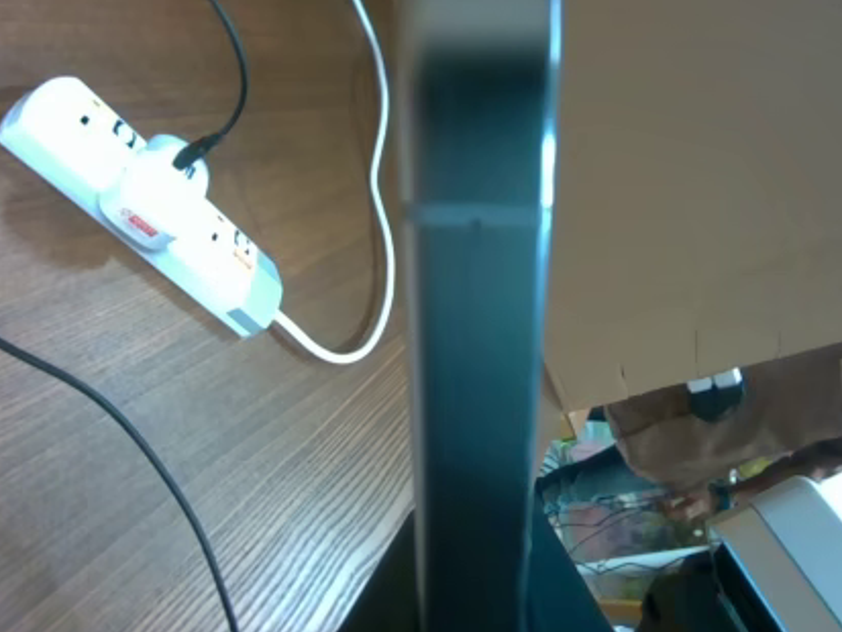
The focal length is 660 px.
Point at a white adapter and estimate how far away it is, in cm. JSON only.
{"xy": [109, 166], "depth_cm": 40.2}
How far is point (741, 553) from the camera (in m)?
0.132
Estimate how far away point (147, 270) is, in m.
0.440
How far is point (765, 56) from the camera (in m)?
0.783
